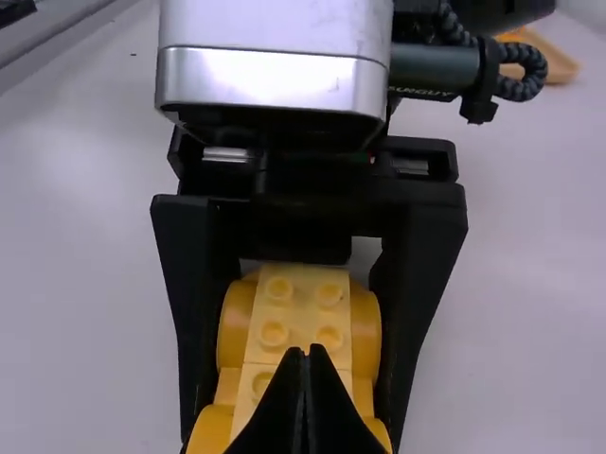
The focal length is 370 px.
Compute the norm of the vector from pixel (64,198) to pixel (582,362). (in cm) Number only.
26.5
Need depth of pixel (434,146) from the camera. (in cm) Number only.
13.0
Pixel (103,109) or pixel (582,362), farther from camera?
pixel (103,109)
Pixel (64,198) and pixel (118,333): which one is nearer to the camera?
pixel (118,333)
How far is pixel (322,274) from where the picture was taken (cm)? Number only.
11.9
